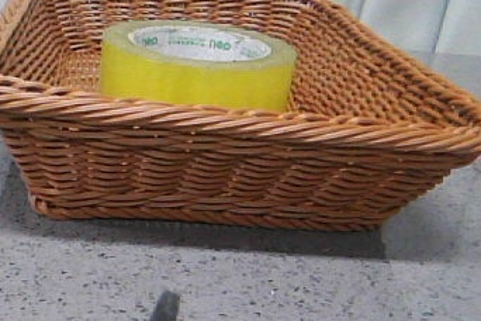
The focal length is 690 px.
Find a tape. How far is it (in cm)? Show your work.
Location: (199, 62)
Endpoints: (102, 56), (292, 72)
Size in pixels = √((292 - 102)² + (72 - 56)²) = 191 px
Physical size ≈ 10.4 cm
Distance from the camera = focal length · physical size / size in pixels = 690 · 10.4 / 191 = 37.6 cm
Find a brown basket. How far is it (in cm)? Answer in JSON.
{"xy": [231, 133], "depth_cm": 27.2}
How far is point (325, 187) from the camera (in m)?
0.31
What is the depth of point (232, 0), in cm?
56.6
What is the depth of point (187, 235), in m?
0.32
